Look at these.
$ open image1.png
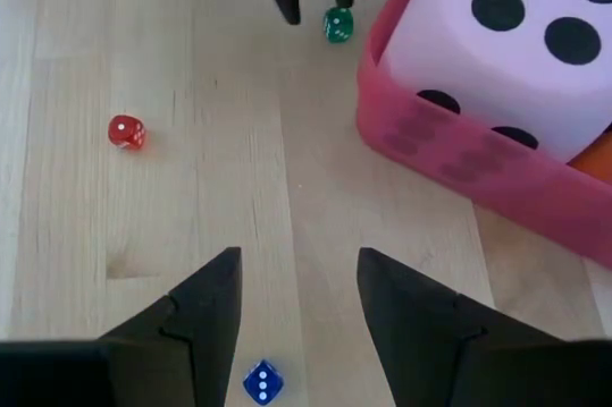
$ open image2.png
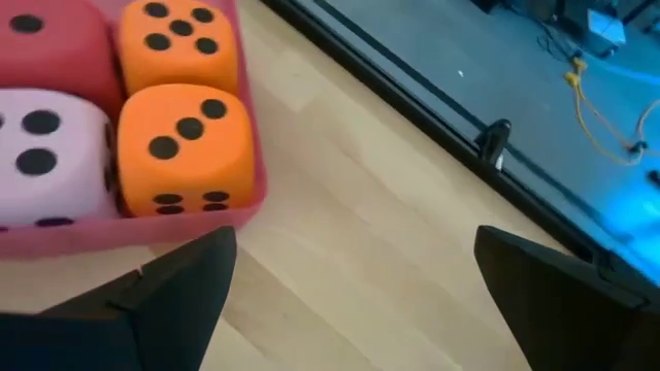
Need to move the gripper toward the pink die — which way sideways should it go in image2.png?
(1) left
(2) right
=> 1
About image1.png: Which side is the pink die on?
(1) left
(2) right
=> 2
